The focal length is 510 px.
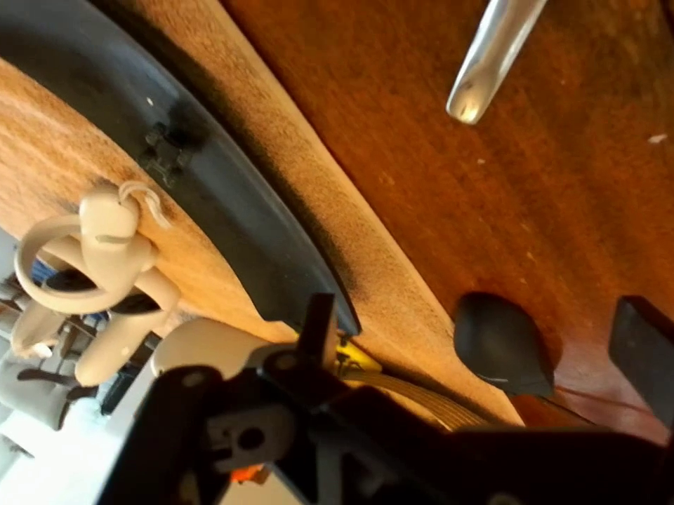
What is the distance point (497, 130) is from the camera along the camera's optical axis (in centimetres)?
21.3

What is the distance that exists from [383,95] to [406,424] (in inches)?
6.70

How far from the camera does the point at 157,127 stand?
28.8cm

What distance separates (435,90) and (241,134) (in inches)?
4.72

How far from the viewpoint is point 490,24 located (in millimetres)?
173

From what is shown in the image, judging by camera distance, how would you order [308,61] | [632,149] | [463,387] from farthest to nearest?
[463,387] → [308,61] → [632,149]

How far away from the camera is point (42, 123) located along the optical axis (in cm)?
38.9

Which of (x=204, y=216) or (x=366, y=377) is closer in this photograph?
(x=204, y=216)

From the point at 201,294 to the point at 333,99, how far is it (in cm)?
36.2

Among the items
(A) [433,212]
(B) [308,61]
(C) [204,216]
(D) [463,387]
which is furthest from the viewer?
(D) [463,387]

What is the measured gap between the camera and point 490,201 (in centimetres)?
24.9

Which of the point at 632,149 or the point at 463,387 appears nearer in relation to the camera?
the point at 632,149

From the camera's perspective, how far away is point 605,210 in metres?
0.219

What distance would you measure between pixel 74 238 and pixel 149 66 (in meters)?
0.374

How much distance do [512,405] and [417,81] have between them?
315 millimetres

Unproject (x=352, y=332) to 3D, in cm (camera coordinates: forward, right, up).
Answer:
(36.0, 1.1, -5.6)

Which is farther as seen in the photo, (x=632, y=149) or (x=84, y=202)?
(x=84, y=202)

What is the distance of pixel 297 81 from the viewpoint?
0.800 ft

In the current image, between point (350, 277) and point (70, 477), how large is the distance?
153.80 inches

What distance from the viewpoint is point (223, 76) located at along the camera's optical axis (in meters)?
0.249

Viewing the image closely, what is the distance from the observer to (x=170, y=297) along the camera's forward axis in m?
0.567

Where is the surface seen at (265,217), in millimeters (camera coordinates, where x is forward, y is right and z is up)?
(338, -46, 23)

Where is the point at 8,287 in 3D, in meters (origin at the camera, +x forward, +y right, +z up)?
(3.551, -2.143, -0.229)
